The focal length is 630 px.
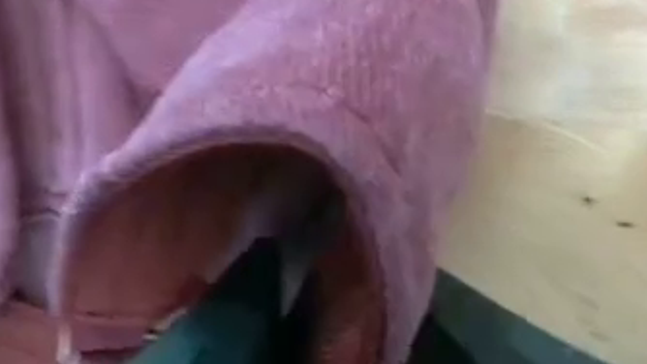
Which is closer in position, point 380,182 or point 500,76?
point 380,182

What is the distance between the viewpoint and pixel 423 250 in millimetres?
75

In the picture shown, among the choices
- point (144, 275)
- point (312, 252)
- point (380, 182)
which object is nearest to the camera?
point (380, 182)

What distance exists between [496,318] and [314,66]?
37mm

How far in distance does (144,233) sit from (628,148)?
3.22 inches

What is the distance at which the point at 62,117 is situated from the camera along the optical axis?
0.131m

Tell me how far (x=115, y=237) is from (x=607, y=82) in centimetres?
8.5

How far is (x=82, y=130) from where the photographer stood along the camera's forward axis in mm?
129

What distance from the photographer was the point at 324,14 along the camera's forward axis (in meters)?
0.072

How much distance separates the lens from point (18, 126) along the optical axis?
0.134 meters

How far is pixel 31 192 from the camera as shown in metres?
0.139

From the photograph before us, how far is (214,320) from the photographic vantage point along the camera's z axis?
73 millimetres

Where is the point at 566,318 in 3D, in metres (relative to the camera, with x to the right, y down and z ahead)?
(0.042, 0.024, 0.114)

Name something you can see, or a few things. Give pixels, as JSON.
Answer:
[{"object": "maroon hat", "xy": [146, 109]}]

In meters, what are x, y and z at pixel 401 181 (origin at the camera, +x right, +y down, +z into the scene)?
(0.008, 0.000, 0.069)

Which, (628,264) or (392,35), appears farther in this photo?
(628,264)

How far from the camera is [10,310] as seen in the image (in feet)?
0.478
